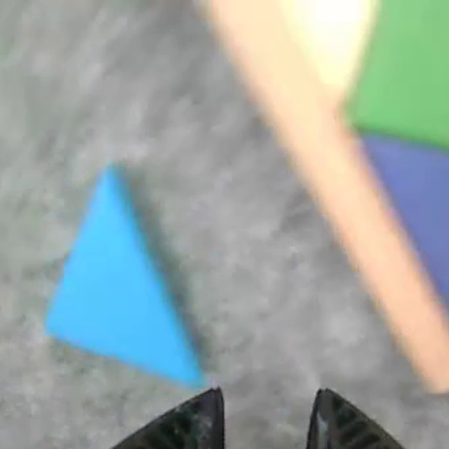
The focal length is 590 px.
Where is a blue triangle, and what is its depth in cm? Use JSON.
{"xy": [111, 310], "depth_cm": 12.1}
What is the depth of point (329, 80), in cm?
10.6
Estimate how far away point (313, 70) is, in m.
0.10
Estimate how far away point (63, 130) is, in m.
0.11
